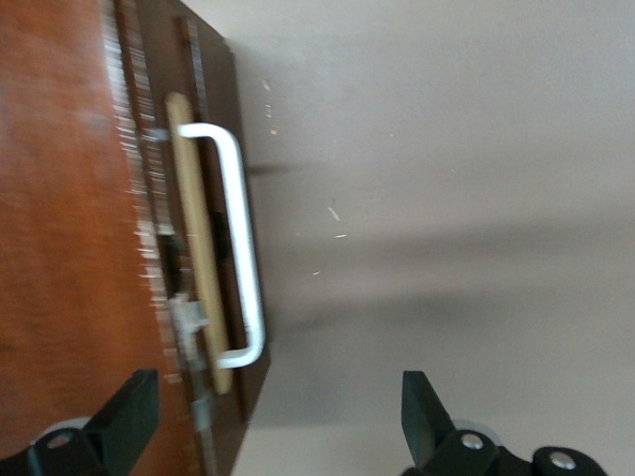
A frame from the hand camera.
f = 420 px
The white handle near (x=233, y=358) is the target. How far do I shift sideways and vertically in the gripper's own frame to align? Left: 4 centimeters, down: 4 centimeters.
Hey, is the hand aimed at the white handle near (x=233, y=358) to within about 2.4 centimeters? No.
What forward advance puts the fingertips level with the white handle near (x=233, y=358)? About 11 centimeters.
